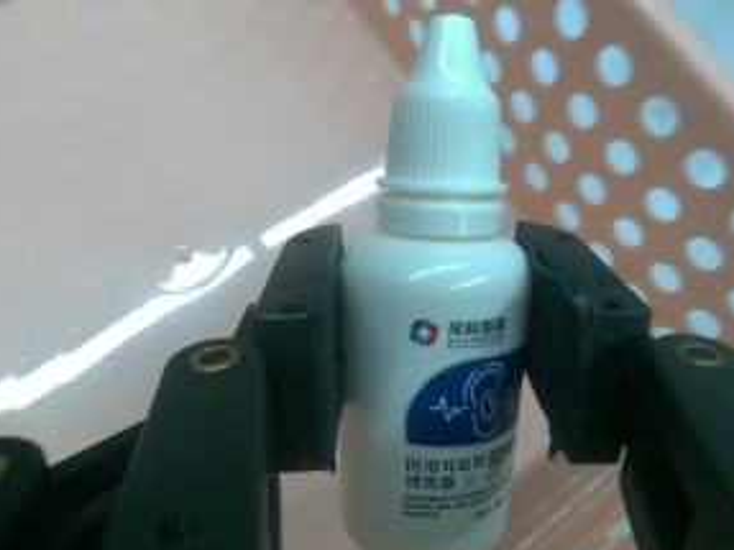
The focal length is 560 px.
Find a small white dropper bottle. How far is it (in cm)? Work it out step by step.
Pixel: (438, 318)
Edge pixels: (342, 286), (529, 296)
Size in the image = √((529 - 342)² + (296 - 286)²) = 187 px
True size ≈ 3.2 cm
Depth = focal length × true size / size in the image = 560 × 3.2 / 187 = 9.6 cm
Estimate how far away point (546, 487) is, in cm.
16.1
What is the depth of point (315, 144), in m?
0.18
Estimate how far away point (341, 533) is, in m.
0.15
